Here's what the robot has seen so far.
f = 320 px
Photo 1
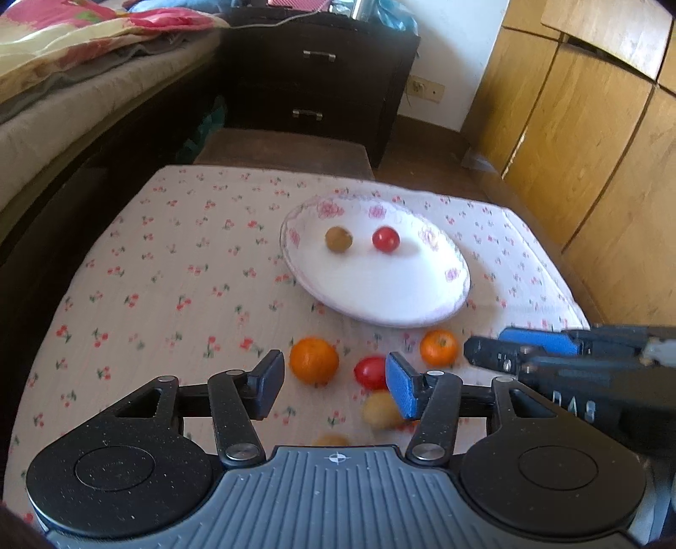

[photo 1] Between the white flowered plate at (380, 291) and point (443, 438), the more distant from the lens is the white flowered plate at (380, 291).
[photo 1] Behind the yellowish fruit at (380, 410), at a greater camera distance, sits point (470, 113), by 102.2 cm.
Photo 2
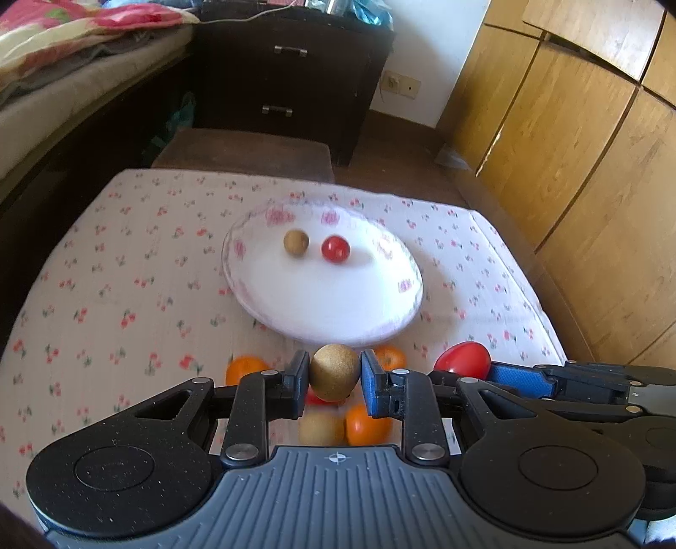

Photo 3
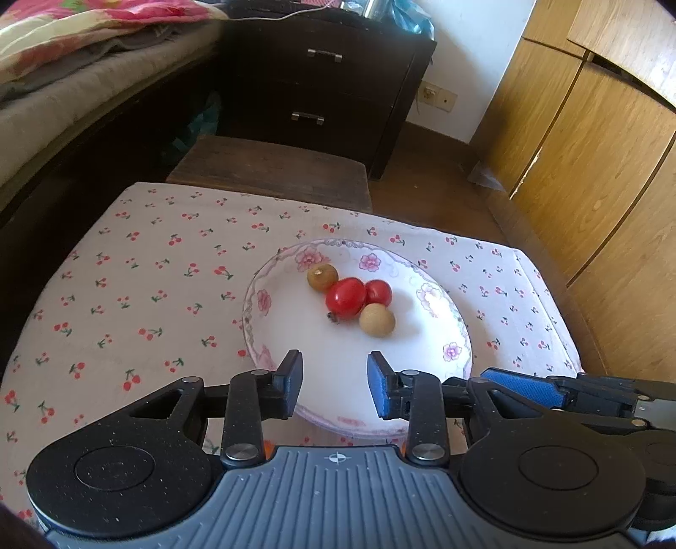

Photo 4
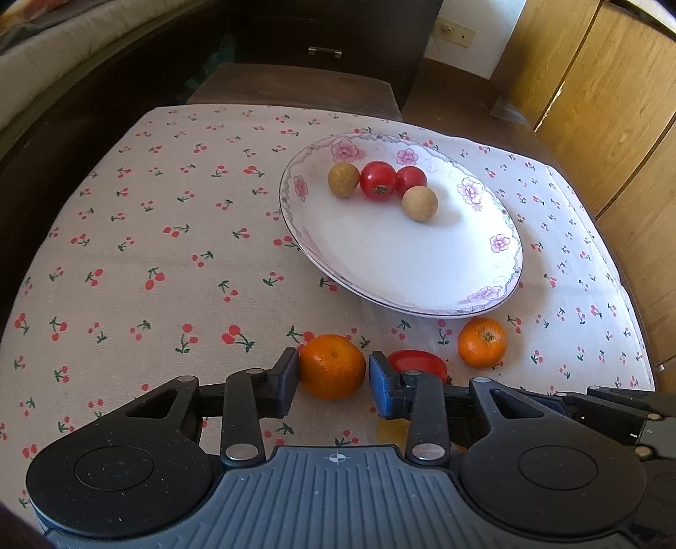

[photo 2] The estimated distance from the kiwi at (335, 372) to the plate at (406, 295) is 16.5 cm.
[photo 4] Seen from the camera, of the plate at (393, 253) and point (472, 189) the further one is point (472, 189).
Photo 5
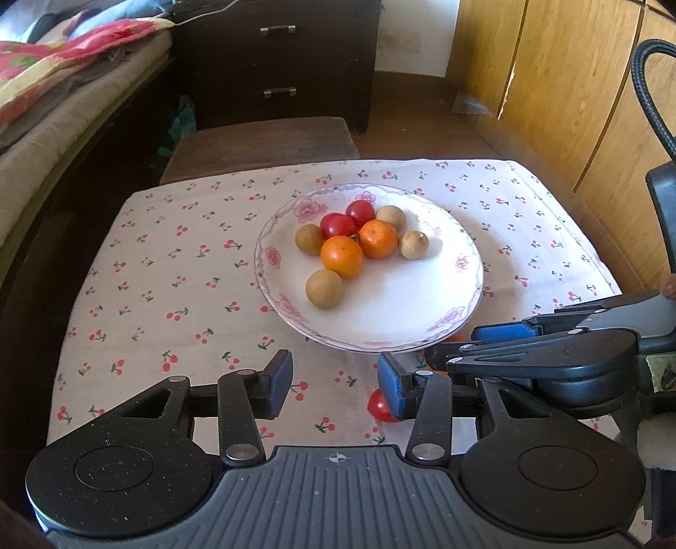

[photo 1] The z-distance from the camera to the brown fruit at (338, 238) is 31.1 cm.
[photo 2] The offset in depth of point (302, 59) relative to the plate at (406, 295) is 44.6 cm.
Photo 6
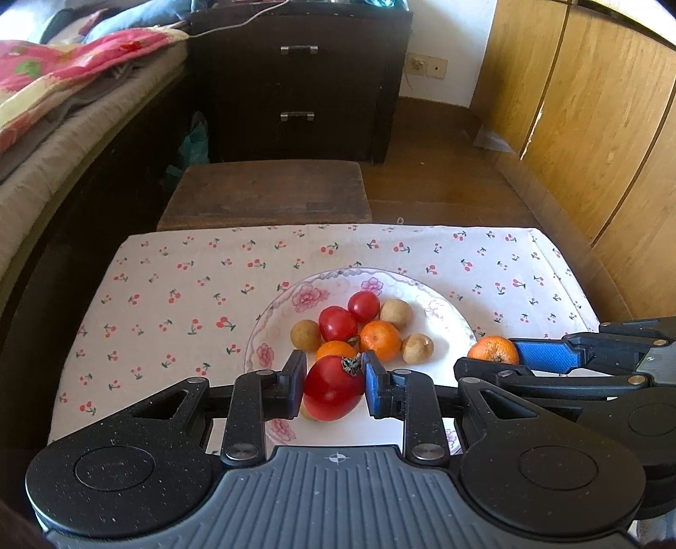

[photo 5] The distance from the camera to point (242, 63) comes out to 68.8 cm.
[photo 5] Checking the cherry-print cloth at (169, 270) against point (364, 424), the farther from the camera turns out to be the cherry-print cloth at (169, 270).
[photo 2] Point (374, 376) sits 11.8 cm from the camera.
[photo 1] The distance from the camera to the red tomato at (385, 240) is 32.0 cm.
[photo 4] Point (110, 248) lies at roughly 18.4 cm from the camera.
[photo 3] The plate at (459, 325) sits 26.6 cm from the camera.
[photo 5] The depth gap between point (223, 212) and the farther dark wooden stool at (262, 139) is 10.1 cm.
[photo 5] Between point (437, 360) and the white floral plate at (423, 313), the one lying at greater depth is the white floral plate at (423, 313).
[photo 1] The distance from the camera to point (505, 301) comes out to 32.9 cm.
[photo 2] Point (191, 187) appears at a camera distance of 36.4 cm.
